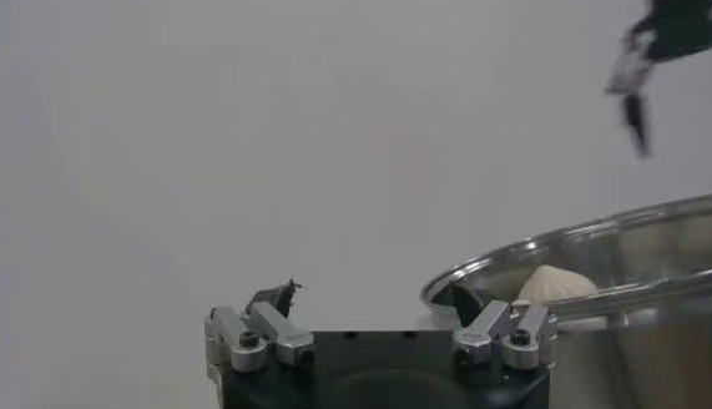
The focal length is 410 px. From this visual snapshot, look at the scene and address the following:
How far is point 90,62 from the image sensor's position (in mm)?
572

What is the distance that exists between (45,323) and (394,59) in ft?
2.05

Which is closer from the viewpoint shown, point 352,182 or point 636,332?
point 636,332

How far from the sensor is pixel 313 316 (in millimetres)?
593

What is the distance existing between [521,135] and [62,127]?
26.83 inches

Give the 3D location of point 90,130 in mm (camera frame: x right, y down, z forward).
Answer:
(-375, -105, 569)

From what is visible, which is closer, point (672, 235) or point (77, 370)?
point (672, 235)

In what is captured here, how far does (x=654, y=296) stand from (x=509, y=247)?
0.25m

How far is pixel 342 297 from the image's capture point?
59.9cm

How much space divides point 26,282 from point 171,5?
43.8 centimetres

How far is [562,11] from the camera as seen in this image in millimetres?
682

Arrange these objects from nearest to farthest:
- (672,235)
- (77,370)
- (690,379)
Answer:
(690,379)
(672,235)
(77,370)

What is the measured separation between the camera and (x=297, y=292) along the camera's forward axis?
59.3 centimetres

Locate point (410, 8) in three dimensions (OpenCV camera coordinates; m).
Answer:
(0.087, -0.312, 0.645)

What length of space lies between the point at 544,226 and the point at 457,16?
14.22 inches

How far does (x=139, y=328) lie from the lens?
1.856ft

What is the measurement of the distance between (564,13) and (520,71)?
0.14m

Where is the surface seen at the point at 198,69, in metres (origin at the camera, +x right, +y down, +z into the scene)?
(-0.230, -0.198, 0.592)

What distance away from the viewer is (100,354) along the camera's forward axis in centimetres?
55.9

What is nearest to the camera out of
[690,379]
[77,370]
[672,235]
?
[690,379]

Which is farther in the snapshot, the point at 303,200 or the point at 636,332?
the point at 303,200

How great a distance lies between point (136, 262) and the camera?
57.0 centimetres

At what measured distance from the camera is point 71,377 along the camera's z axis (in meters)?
0.55
